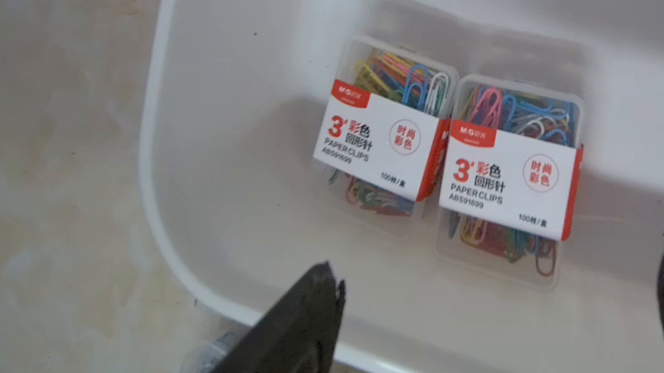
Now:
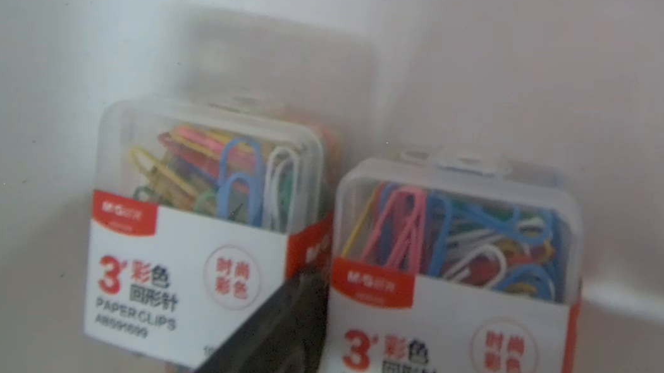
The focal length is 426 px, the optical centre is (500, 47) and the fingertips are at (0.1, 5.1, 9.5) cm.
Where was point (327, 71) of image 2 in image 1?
[452, 35]
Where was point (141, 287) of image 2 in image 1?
[352, 135]
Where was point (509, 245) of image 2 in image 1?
[546, 120]
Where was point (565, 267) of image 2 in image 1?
[573, 132]
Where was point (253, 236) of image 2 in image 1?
[420, 116]
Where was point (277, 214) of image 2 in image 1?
[433, 107]
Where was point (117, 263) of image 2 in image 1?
[341, 120]
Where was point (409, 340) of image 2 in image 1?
[490, 164]
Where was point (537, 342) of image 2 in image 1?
[558, 168]
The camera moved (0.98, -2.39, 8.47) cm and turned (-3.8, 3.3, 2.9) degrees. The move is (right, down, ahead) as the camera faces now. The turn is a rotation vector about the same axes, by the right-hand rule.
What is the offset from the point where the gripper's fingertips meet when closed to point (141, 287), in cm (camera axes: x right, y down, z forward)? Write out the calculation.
Same point in image 1: (352, 135)
Lens distortion: small
With the camera's turn undone = (352, 135) rotated by (3.8, -3.3, -2.9) degrees = (330, 116)
Shift in x = 330 − 141 = 189 px
Pixels from centre = 330 − 500 = -170 px
Depth = (focal length × move right − pixels from centre × move ahead) ÷ shift = (426 × 0.98 − (-170) × 8.47) ÷ 189 = (417.48 − (-1439.9)) ÷ 189 = 1857.38 ÷ 189 = 9.8 cm
Right of the camera ≈ -8.3 cm
Down from the camera ≈ 5.2 cm
From the fingertips = (right, down, depth) − fingertips = (-8.3, 5.2, 9.8) − (0.1, 5.1, 9.5) = (-8.4, 0.1, 0.3) cm
Between the fingers? no
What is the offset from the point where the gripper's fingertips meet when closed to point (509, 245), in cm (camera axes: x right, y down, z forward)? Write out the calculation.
Same point in image 1: (546, 120)
Lens distortion: small
With the camera's turn undone = (546, 120) rotated by (3.8, -3.3, -2.9) degrees = (524, 89)
Shift in y = 89 − 245 = -156 px
Pixels from centre = 89 − 47 = 42 px
Depth = (focal length × move down − pixels from centre × move ahead) ÷ shift = (426 × (-2.39) − 42 × 8.47) ÷ (-156) = (-1018.14 − 355.74) ÷ (-156) = -1373.88 ÷ (-156) = 8.8 cm
Right of the camera ≈ 0.2 cm
Down from the camera ≈ 3.8 cm
From the fingertips = (right, down, depth) − fingertips = (0.2, 3.8, 8.8) − (0.1, 5.1, 9.5) = (0.1, -1.3, -0.7) cm
Between the fingers? maybe
